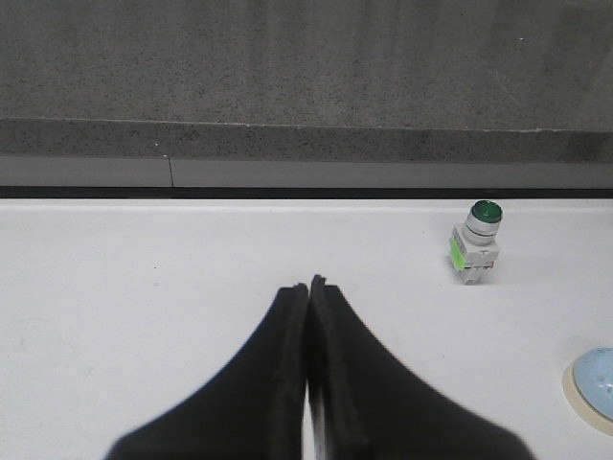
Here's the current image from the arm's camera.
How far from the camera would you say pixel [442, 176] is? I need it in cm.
I'd estimate 50.7 cm.
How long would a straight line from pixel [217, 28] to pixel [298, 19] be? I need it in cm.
Straight line: 11.9 cm.
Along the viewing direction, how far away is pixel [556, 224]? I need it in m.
It's 0.518 m away.
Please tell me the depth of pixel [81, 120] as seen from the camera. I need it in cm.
Roughly 43.1 cm from the viewpoint.
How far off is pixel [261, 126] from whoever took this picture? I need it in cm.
It's 44.8 cm away.
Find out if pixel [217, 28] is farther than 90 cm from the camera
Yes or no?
No.
